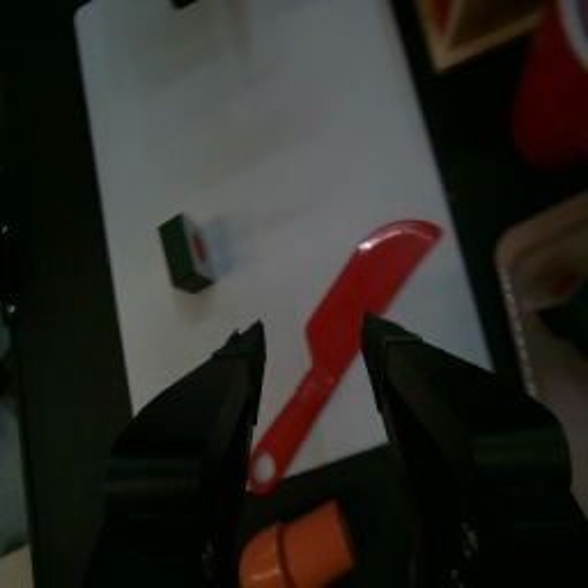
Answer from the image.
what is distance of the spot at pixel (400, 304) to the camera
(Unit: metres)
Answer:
~0.264 m
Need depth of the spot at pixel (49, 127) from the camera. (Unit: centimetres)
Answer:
~33.0 cm
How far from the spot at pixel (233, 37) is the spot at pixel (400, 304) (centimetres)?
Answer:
~22.0 cm
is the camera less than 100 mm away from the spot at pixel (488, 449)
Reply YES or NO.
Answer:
YES
